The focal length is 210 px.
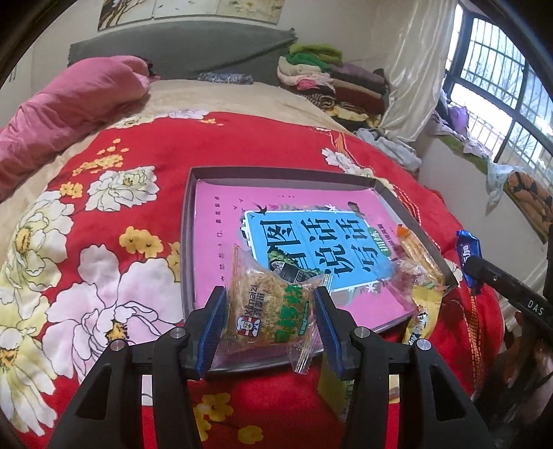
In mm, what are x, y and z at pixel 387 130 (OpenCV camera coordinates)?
(926, -849, 1375)

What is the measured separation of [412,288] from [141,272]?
0.227 meters

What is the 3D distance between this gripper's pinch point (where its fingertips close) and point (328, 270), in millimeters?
95

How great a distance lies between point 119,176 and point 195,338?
0.830ft

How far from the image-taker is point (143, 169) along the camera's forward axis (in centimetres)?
23.8

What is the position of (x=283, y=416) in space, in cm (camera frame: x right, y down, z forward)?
(0.7, 12.1, 10.6)

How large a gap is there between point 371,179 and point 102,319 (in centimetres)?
40.7

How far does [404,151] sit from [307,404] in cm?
152.4

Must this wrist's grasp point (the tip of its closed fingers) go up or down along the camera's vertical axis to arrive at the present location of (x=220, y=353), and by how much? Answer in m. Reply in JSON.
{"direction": "down", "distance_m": 0.036}

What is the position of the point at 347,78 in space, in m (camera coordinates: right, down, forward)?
(0.615, -1.297, 1.321)

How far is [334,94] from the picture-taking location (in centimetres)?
135.1

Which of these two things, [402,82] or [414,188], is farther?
[402,82]

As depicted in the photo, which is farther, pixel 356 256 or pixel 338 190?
pixel 338 190

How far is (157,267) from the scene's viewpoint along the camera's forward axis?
16.4 cm

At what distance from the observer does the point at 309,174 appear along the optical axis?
0.297 meters

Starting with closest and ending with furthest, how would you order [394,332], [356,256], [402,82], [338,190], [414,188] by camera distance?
[394,332], [356,256], [338,190], [414,188], [402,82]

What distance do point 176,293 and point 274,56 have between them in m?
2.073

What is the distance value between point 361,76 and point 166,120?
5.671 feet

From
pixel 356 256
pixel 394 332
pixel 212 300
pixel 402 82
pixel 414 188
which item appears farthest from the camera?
pixel 402 82

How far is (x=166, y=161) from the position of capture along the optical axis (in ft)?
0.932

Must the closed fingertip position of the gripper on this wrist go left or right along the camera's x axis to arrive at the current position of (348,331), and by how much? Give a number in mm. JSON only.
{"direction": "right", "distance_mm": 31}

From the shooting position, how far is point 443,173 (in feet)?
4.058

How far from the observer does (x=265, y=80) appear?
152.7 cm

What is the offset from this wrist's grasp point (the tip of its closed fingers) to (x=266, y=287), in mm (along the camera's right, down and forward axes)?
(-3, -9, -22)

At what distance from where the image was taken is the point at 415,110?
1.151 m

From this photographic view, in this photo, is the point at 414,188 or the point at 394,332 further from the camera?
the point at 414,188

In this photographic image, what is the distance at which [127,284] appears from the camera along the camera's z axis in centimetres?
15.1
